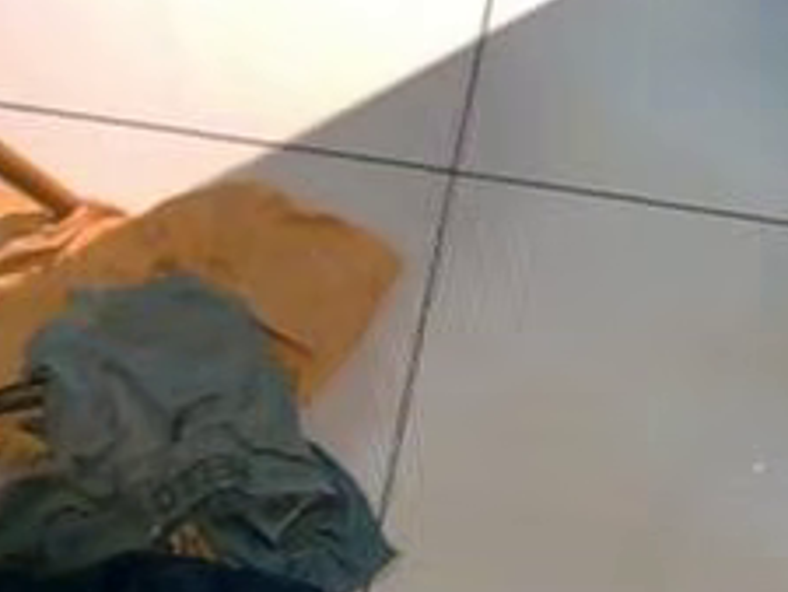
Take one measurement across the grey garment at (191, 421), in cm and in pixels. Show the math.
Physical span ≈ 18.1 cm
Edge pixels: (183, 528), (203, 280)
Span in the image = √((203 - 183)² + (528 - 280)²) = 249 px
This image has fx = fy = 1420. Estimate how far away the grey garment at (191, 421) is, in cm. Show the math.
Distance from the camera = focal length × physical span / span in the image = 1420 × 18.1 / 249 = 103.2 cm
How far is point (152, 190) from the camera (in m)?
1.087
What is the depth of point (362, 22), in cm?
116.3
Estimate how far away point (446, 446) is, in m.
1.010
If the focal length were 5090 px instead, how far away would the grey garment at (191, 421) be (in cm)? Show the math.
Distance from the camera = focal length × physical span / span in the image = 5090 × 18.1 / 249 = 370.0 cm
